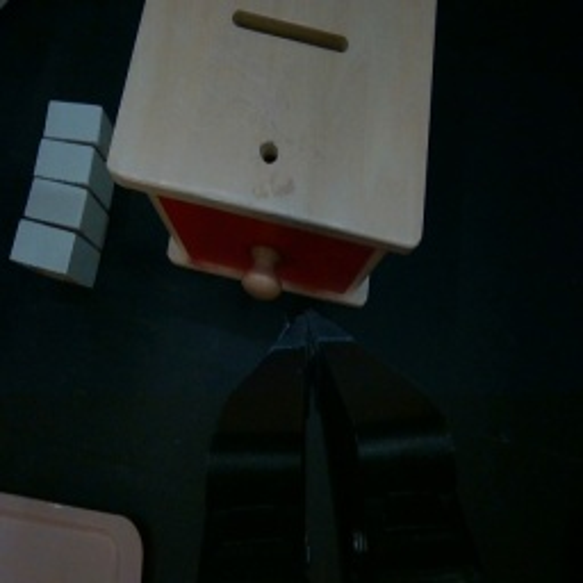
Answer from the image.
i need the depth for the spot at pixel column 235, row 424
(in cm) 7.8 cm
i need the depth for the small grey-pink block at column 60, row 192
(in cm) 23.9 cm
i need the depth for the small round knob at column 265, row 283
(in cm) 20.6 cm
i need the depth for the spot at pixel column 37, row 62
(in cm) 29.2 cm
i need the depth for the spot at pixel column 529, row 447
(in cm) 25.9 cm
